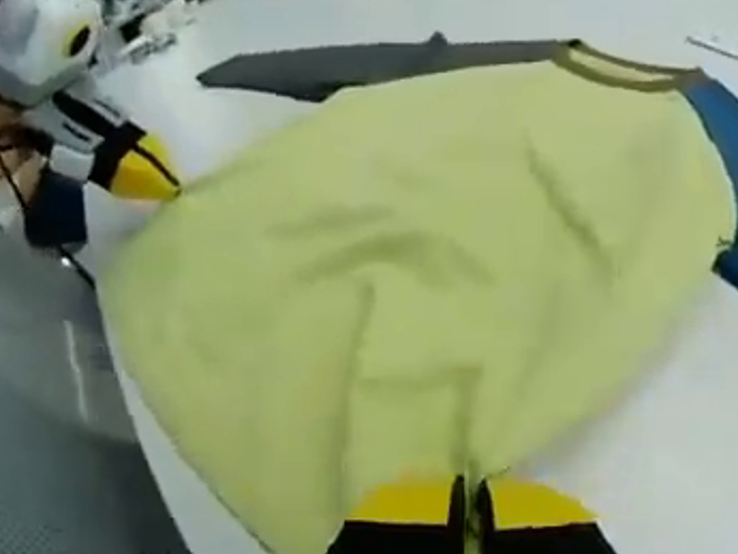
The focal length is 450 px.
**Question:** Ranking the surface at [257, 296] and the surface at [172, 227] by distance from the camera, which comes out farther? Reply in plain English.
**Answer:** Between the surface at [257, 296] and the surface at [172, 227], the one lying at greater depth is the surface at [172, 227].

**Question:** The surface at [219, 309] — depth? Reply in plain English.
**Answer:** The z-distance from the camera to the surface at [219, 309] is 9.1 inches.

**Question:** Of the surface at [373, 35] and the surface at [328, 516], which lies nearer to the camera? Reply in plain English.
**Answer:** Of the two, the surface at [373, 35] and the surface at [328, 516], the one nearest the camera is the surface at [328, 516].

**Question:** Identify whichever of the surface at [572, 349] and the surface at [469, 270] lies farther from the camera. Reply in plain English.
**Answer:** Between the surface at [469, 270] and the surface at [572, 349], the one that lies farther from the camera is the surface at [469, 270].

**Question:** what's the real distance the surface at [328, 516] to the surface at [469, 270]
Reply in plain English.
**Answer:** The surface at [328, 516] and the surface at [469, 270] sit about 4.8 inches from each other.

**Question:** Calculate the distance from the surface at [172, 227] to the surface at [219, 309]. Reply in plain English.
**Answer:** Between the surface at [172, 227] and the surface at [219, 309], the distance is 4.0 inches.

